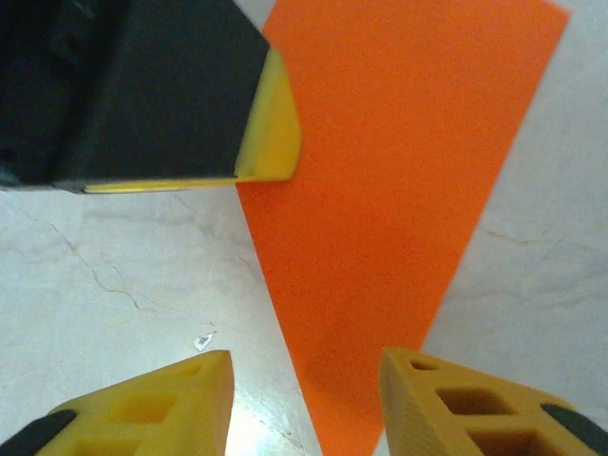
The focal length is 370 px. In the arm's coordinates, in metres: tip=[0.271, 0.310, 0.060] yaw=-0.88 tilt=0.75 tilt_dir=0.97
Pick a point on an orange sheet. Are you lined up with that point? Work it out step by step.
Orange sheet: at (414, 89)
Spot straight below the gripper: (337, 355)
Gap right in the picture: about 0.035 m
Gap up in the picture: about 0.098 m
Picture right, in the arm's axes = (cos(yaw), sin(yaw)) = (cos(-0.88), sin(-0.88)) = (0.637, -0.771)
Picture up, in the arm's axes = (-sin(yaw), cos(yaw)) = (0.771, 0.637)
Move = gap right * picture right + gap up * picture up = 0.035 * (0.637, -0.771) + 0.098 * (0.771, 0.637) = (0.098, 0.035) m
New position = tip + move = (0.271, 0.310) + (0.098, 0.035) = (0.369, 0.345) m
Distance to move = sqrt(0.098^2 + 0.035^2) = 0.104 m
Lined up (within 0.02 m)? 0.104 >= 0.02, so no
